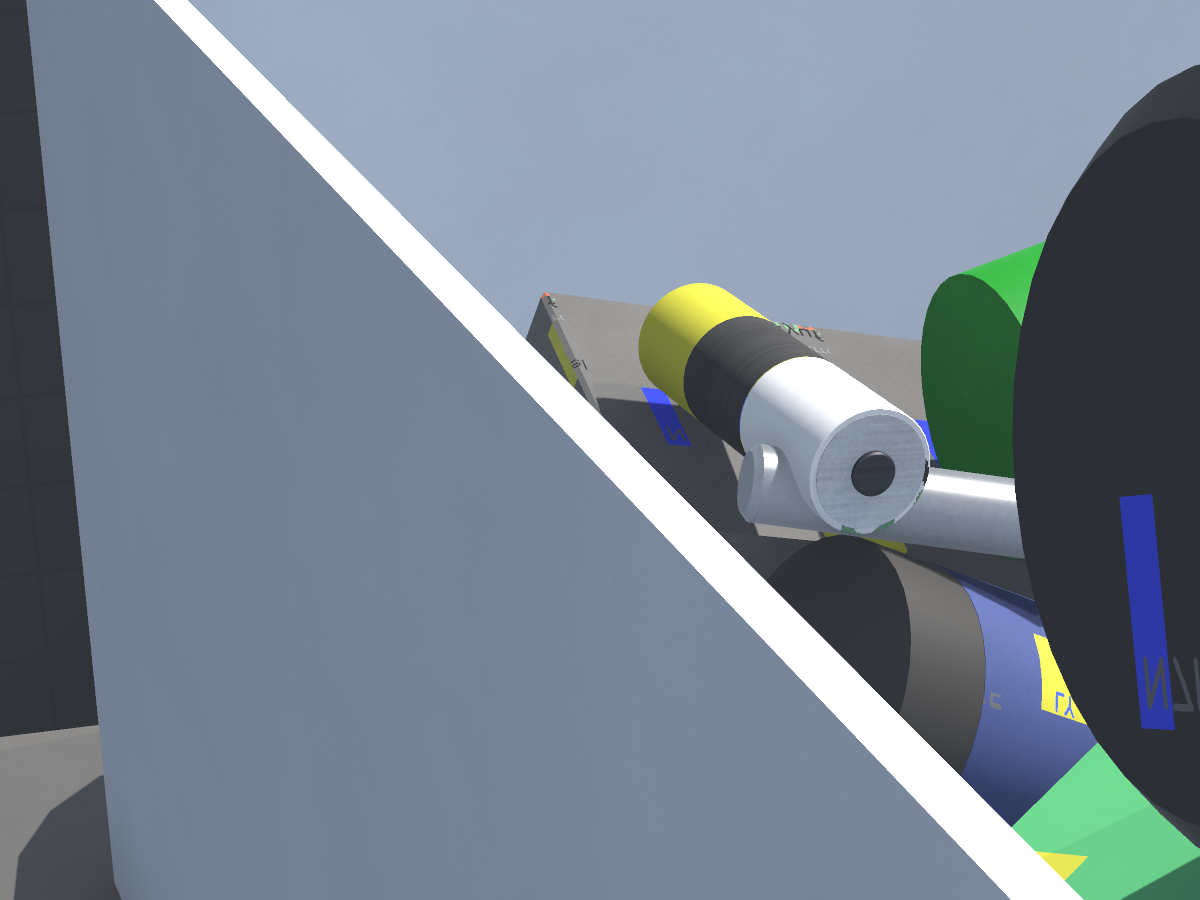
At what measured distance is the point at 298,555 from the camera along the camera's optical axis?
39.4cm

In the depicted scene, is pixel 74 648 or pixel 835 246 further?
pixel 74 648

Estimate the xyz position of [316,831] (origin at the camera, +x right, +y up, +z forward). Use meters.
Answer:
(-0.040, -0.054, 0.411)

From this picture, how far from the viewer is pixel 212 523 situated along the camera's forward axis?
1.470ft

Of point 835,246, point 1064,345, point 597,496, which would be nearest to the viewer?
point 597,496

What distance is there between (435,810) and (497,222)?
0.26 meters

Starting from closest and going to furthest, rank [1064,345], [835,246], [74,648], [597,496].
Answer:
[597,496] → [1064,345] → [835,246] → [74,648]

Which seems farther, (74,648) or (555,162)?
(74,648)

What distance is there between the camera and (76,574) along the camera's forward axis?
1.03m

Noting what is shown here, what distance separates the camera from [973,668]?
1.464 feet

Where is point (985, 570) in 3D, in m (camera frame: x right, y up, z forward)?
(0.068, -0.021, 0.506)

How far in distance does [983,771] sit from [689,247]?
186mm

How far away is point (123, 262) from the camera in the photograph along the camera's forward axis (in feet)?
1.59

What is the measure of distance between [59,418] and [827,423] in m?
0.60

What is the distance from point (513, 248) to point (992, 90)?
0.11 meters

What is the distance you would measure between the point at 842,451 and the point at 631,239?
6.32 inches

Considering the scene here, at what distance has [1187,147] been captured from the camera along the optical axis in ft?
1.00

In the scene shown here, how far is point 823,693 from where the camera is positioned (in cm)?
22.6

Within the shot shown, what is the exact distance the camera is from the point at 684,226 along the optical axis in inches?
23.66

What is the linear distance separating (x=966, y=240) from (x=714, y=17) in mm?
82

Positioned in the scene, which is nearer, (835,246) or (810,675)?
(810,675)

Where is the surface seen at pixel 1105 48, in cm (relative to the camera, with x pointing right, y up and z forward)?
(10.9, 8.6, 62.1)

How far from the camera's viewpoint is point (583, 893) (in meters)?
0.29
